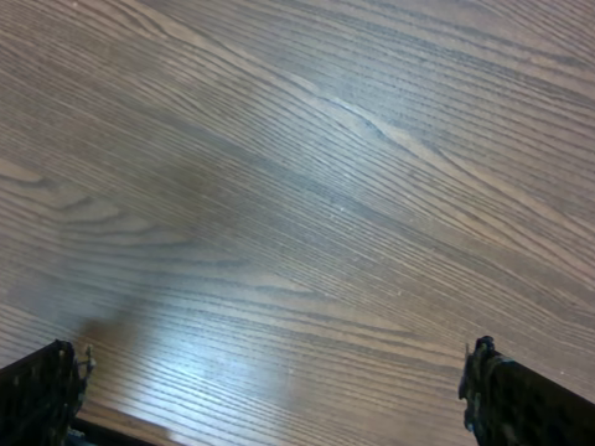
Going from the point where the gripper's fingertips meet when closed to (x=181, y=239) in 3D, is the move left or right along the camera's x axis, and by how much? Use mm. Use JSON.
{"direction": "left", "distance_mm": 96}

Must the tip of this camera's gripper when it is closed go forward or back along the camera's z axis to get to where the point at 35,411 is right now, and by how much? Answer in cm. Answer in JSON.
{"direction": "back", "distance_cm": 1.7}

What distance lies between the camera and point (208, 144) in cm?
33.7

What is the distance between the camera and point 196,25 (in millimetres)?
319

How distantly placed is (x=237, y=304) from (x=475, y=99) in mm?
278

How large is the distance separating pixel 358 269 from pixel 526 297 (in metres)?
0.170

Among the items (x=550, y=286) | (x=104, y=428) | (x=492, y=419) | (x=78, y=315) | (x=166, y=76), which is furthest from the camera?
(x=550, y=286)

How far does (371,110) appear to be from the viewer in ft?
1.142

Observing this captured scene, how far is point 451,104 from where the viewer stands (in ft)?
1.165

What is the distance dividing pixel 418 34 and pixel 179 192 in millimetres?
242

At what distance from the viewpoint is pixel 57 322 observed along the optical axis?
13.80 inches

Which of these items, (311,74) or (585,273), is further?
(585,273)

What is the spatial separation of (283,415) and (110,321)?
188 mm

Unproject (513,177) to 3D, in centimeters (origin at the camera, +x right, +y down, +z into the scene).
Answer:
(19.6, -4.1, 37.4)

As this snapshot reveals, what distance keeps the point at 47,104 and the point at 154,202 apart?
0.115 m

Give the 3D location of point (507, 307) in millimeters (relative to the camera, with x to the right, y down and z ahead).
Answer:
(203, 82, 398)

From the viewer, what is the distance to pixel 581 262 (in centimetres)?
39.8

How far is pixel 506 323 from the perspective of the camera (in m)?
0.401

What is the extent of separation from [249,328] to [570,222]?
0.318 metres

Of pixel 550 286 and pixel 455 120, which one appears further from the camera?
pixel 550 286

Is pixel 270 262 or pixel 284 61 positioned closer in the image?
pixel 284 61

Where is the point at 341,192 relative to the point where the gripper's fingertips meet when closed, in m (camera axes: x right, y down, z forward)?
(0.044, -0.061, 0.263)

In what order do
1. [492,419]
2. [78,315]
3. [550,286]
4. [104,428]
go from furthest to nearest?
1. [550,286]
2. [104,428]
3. [78,315]
4. [492,419]

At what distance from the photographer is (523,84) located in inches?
14.15

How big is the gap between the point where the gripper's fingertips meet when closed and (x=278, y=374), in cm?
31.1

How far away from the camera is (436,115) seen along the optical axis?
35.5 centimetres

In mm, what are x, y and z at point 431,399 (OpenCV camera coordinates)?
(134, 177, 408)
